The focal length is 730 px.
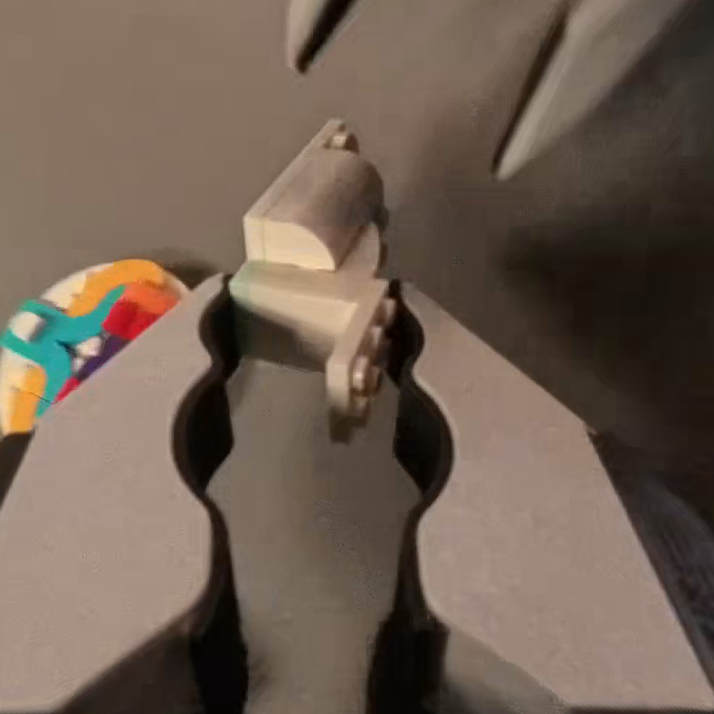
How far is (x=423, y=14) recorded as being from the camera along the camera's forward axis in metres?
0.246

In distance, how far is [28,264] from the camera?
9.22 inches

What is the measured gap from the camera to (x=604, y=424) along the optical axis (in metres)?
0.174

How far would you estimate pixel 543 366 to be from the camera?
0.601ft

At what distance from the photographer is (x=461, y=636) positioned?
0.228 feet

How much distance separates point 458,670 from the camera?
7.0cm

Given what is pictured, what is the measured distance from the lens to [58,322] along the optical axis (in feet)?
0.671
